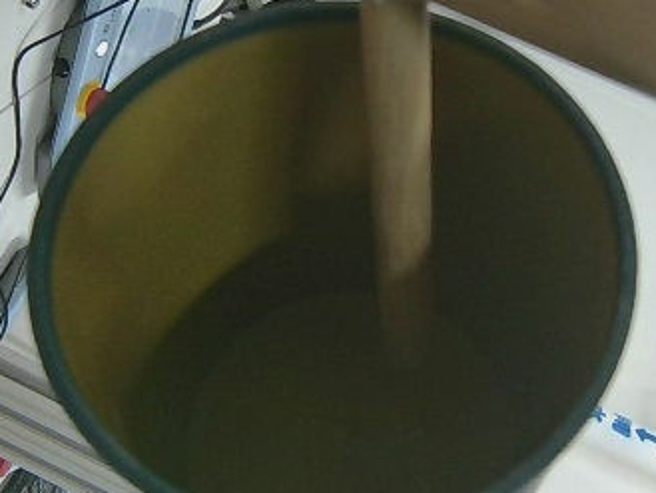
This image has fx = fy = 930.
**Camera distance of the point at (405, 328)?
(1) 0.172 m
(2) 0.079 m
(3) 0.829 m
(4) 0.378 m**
1

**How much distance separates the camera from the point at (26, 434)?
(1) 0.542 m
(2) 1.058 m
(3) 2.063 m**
1

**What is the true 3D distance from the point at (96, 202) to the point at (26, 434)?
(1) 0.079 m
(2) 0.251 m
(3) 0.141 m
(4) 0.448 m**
4

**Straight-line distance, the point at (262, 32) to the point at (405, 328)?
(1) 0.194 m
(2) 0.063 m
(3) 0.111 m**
2

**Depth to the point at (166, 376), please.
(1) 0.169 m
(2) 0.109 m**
1

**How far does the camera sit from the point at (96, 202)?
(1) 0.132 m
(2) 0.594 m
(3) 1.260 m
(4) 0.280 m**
1

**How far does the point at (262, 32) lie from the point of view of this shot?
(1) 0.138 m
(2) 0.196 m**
1

